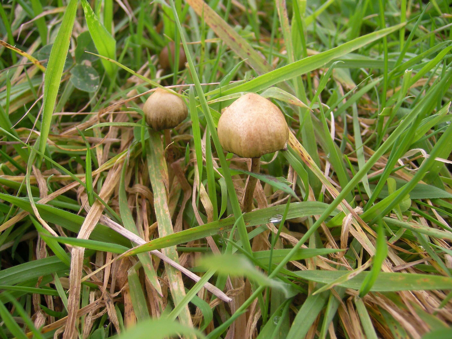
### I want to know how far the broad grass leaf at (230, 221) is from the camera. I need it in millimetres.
It's about 90 millimetres away.

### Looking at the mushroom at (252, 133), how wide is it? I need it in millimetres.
Something like 17 millimetres.

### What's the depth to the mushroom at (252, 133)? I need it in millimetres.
I'd say 77 millimetres.

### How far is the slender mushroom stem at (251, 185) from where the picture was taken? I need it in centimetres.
9.1 centimetres, roughly.

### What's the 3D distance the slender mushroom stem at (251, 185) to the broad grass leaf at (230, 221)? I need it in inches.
~0.4 inches

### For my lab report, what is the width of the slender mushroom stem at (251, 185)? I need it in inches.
That'd be about 0.1 inches.

